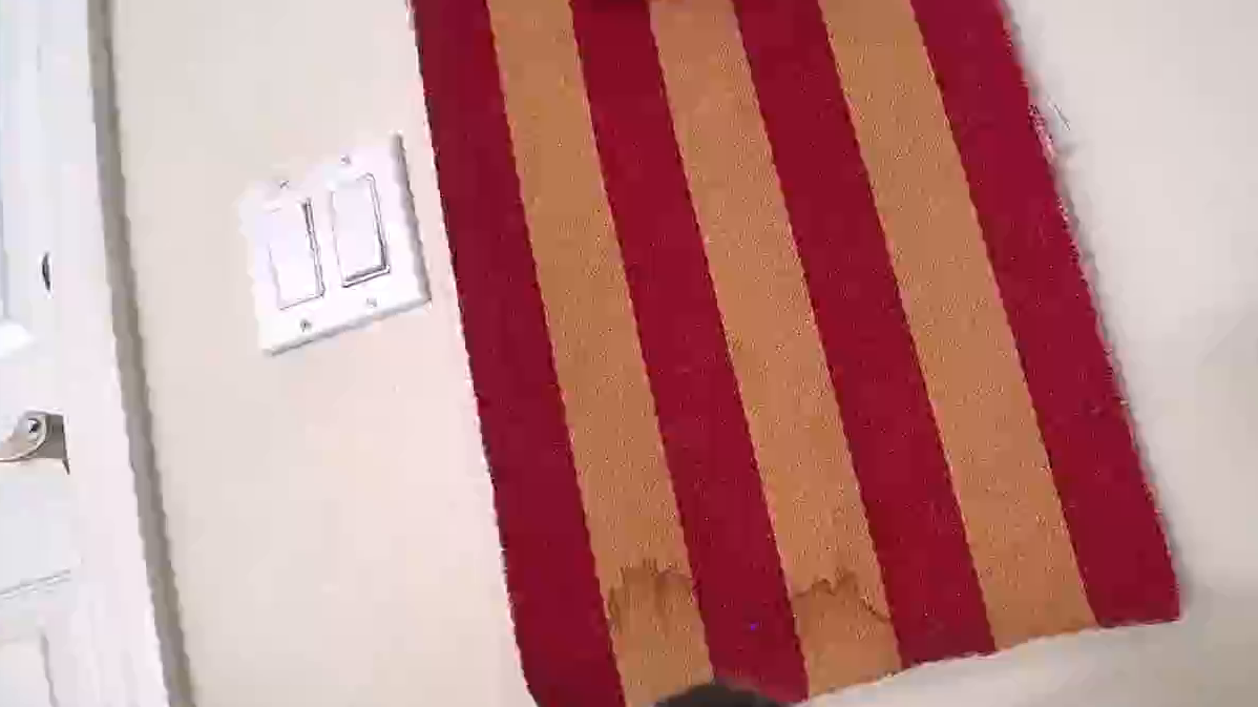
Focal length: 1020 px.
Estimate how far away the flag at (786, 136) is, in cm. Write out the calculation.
Physical size ≈ 34.1 cm
Endpoints: (445, 211), (1025, 84)
Size in pixels = √((1025 - 445)² + (211 - 84)²) = 594 px
Distance = focal length · physical size / size in pixels = 1020 · 34.1 / 594 = 58.6 cm
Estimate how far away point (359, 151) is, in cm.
62.9
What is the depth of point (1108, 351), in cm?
53.0
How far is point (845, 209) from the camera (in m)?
0.563
